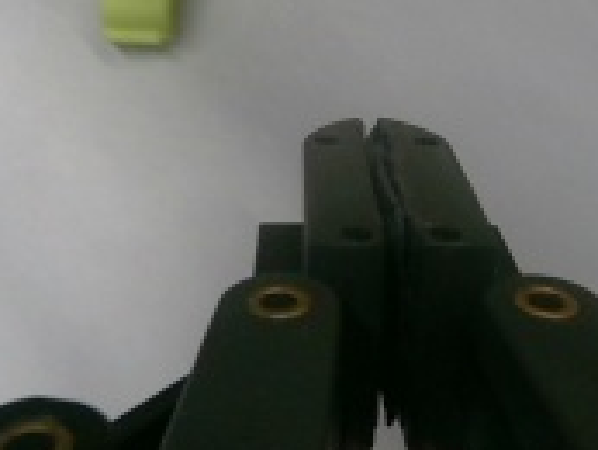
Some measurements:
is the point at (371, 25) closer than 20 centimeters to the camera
yes
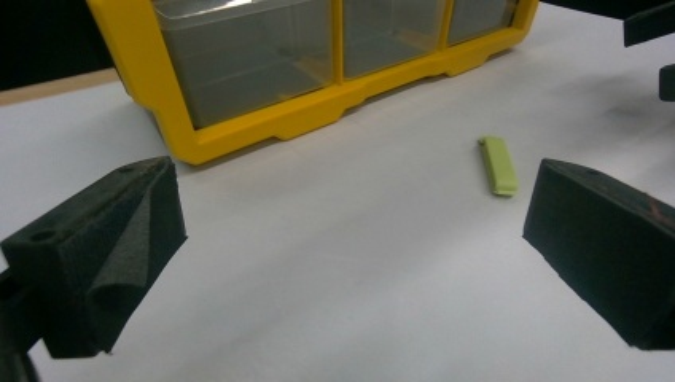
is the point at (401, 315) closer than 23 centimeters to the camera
yes
